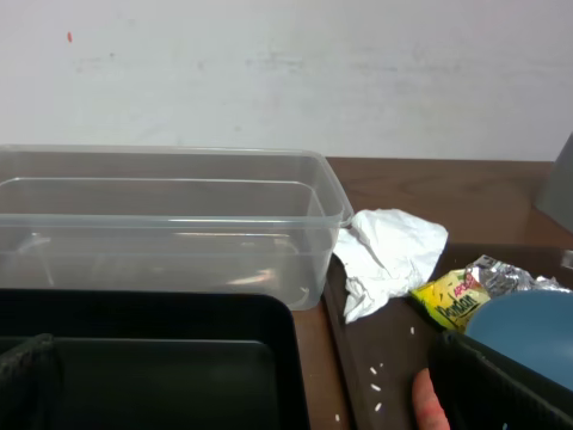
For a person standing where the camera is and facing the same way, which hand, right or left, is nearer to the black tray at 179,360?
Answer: left
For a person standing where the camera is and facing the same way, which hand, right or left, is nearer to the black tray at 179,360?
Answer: left
